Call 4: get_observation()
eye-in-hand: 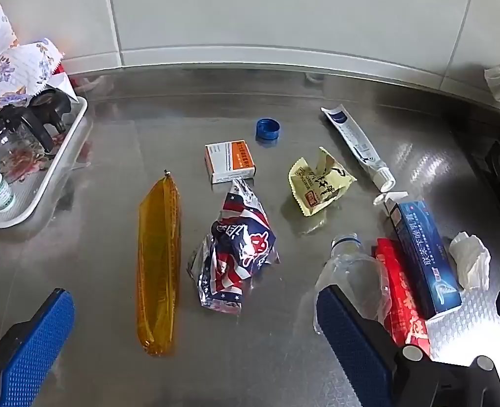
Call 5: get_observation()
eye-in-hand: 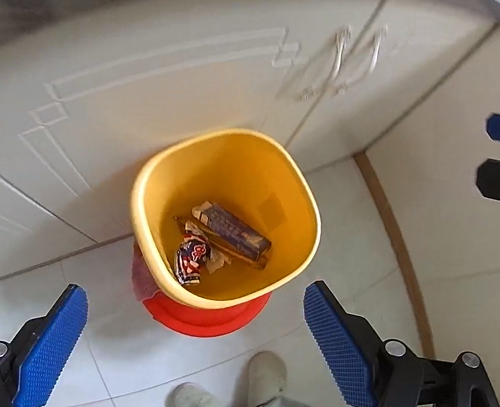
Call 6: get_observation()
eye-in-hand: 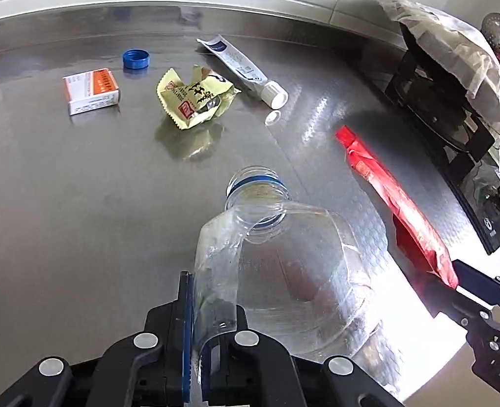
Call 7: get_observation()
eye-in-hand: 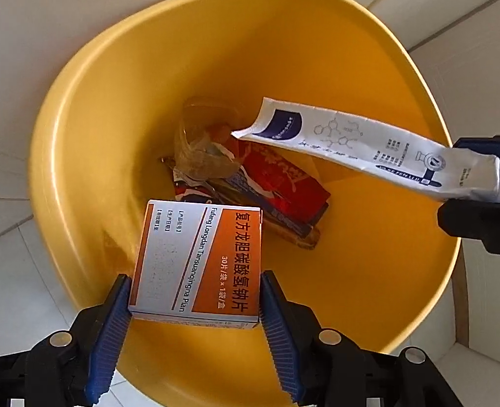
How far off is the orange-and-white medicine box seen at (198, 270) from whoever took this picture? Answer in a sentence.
The distance from the camera to the orange-and-white medicine box seen at (198, 270) comes out to 111 mm.

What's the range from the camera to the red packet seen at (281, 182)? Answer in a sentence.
The camera depth at the red packet seen at (281, 182) is 287 mm.

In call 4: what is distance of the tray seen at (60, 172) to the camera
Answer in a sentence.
Seen from the camera, the tray seen at (60, 172) lies at a depth of 335 mm.

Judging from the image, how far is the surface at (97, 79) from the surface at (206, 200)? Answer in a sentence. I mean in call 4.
The distance of the surface at (97, 79) from the surface at (206, 200) is about 294 mm.

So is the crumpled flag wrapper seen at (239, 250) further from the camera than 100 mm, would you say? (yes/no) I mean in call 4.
Yes

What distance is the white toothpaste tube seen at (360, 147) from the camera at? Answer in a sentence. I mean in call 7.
As far as I can tell, the white toothpaste tube seen at (360, 147) is 147 mm from the camera.

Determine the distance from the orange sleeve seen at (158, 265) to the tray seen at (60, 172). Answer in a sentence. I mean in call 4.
The distance from the orange sleeve seen at (158, 265) to the tray seen at (60, 172) is 206 mm.

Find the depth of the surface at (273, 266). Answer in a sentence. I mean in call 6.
Relative to the camera, the surface at (273, 266) sits at a depth of 121 mm.

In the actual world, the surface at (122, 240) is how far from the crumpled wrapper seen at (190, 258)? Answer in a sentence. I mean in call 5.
The estimated distance from the crumpled wrapper seen at (190, 258) to the surface at (122, 240) is 372 mm.

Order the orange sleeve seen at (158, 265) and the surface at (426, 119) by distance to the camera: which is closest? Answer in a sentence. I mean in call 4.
Between the orange sleeve seen at (158, 265) and the surface at (426, 119), the one more in the foreground is the orange sleeve seen at (158, 265).

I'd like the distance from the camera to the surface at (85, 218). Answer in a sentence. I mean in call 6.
From where the picture was taken, the surface at (85, 218) is about 187 mm away.

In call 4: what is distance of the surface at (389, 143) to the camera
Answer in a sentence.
Relative to the camera, the surface at (389, 143) sits at a depth of 431 mm.

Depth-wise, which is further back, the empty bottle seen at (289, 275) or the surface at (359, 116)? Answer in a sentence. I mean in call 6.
Comparing the empty bottle seen at (289, 275) with the surface at (359, 116), the object at greater depth is the surface at (359, 116).

